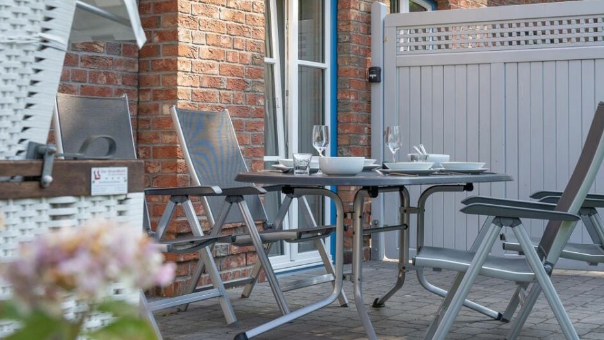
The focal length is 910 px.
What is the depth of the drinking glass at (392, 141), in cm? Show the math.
Opposite edges: (392, 125), (394, 162)
Actual size ≈ 18.5 cm
Apparent size = √((394 − 392)² + (162 − 125)²) = 37 px
Depth = focal length × actual size / apparent size = 910 × 18.5 / 37 = 455.0 cm
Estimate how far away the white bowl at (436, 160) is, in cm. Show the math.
Opposite edges: (426, 159), (449, 160)
Actual size ≈ 12.5 cm
Apparent size = √((449 − 426)² + (160 − 159)²) = 23 px
Depth = focal length × actual size / apparent size = 910 × 12.5 / 23 = 494.6 cm
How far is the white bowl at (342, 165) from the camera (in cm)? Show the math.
Opposite edges: (319, 165), (364, 165)
Actual size ≈ 20.1 cm
Apparent size = 364 − 319 = 45 px
Depth = focal length × actual size / apparent size = 910 × 20.1 / 45 = 406.5 cm
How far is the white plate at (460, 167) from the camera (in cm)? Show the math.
Opposite edges: (442, 166), (485, 166)
Actual size ≈ 22.5 cm
Apparent size = 485 − 442 = 43 px
Depth = focal length × actual size / apparent size = 910 × 22.5 / 43 = 476.2 cm
